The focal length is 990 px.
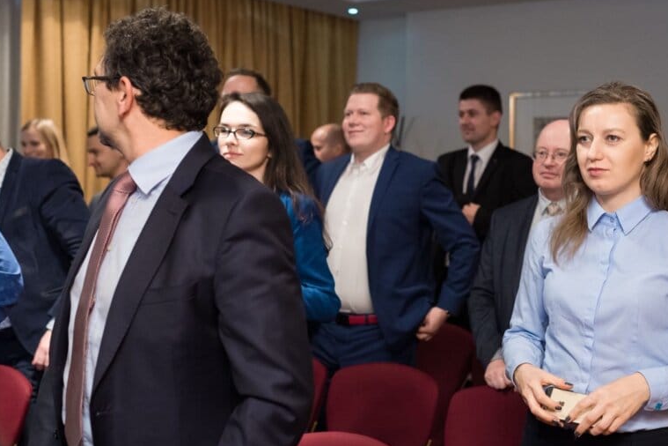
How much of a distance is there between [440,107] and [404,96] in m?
0.45

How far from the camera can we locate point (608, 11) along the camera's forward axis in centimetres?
753

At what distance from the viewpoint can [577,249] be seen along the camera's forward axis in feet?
7.45

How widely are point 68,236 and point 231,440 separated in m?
2.32

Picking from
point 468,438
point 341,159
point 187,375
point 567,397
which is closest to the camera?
point 187,375

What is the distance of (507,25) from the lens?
8.03 m

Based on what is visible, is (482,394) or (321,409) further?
(321,409)

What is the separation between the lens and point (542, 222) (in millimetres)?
2457

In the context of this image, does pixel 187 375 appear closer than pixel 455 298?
Yes

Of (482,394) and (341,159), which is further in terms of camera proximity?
(341,159)

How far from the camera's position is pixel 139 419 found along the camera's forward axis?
1626 mm

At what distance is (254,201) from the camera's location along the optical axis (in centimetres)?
167

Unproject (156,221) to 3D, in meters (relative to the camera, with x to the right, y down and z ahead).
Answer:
(-0.30, 0.00, 1.67)

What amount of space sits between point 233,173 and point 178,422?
0.44 m

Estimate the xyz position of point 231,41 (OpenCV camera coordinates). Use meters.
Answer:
(-0.82, -1.45, 7.96)

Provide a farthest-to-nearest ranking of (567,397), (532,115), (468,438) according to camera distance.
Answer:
(532,115) > (468,438) > (567,397)

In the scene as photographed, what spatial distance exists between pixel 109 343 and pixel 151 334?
0.24ft

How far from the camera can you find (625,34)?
7.45 meters

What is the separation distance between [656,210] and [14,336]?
2.57 m

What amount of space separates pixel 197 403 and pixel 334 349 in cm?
237

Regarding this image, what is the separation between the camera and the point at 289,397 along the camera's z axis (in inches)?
62.5

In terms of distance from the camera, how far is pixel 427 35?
8480 millimetres

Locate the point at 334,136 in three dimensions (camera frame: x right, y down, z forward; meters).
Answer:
(0.00, -0.52, 5.97)
